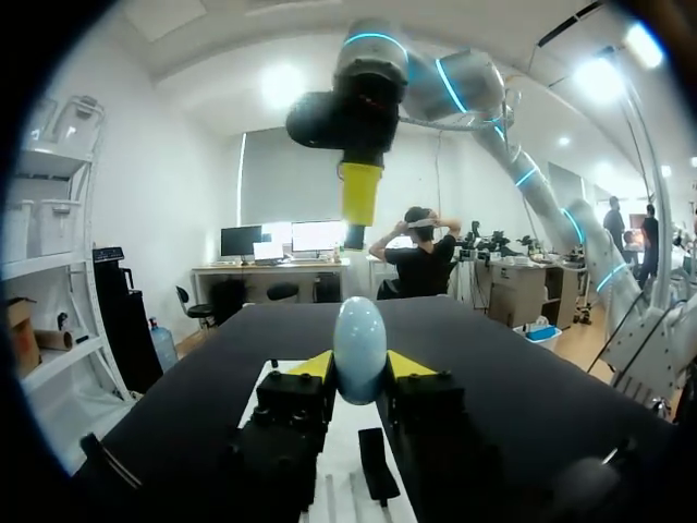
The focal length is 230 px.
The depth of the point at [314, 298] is 2241 millimetres.
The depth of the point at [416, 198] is 2700 millimetres.
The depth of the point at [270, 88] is 1646 millimetres.
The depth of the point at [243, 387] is 262 millimetres.
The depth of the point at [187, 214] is 1870 millimetres.
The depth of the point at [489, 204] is 2659 millimetres.
